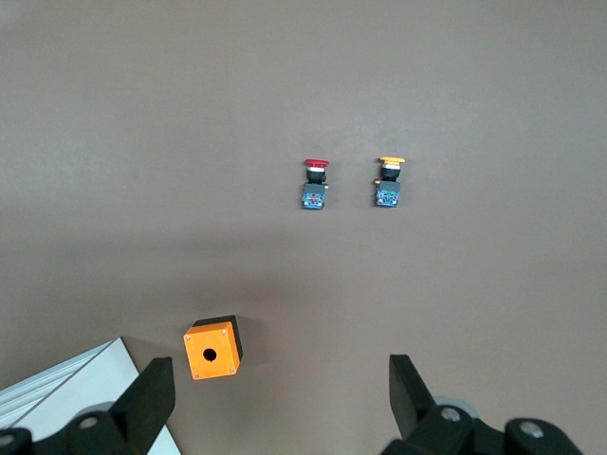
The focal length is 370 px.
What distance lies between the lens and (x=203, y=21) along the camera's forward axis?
572mm

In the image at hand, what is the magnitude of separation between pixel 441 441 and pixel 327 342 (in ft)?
1.858

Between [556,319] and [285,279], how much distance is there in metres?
0.470

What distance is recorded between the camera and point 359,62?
57.4 cm

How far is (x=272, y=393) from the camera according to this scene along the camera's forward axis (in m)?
0.657

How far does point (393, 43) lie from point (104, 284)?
62.5 centimetres

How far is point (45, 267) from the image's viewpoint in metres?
0.633

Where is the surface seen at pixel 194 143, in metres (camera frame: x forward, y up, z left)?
(0.599, 0.140, 0.181)

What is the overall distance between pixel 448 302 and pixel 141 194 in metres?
0.550

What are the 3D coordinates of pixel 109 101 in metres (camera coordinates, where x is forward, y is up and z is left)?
(0.593, 0.207, 0.320)

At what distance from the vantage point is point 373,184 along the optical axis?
1.971ft

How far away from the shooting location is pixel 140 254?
24.67 inches

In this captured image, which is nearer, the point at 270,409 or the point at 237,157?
the point at 237,157

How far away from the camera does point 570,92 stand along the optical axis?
1.879 ft

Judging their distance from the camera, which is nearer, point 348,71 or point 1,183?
point 348,71

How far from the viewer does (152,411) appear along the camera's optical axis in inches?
5.06

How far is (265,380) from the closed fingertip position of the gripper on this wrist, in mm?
537

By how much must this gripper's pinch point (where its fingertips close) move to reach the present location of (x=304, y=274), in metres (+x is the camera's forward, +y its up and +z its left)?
(0.461, -0.017, -0.009)

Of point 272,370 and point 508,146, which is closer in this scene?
point 508,146

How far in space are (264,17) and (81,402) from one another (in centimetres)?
62.2

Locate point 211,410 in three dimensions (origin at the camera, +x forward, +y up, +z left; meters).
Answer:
(0.664, -0.332, 0.171)

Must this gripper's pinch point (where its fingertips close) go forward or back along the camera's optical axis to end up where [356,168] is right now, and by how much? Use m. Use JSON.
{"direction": "forward", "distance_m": 0.434}

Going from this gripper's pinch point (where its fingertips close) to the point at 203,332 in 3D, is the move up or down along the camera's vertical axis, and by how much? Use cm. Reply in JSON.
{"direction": "down", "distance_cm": 10.3}

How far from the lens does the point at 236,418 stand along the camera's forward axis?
2.184ft

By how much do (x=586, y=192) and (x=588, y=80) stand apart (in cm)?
17.7
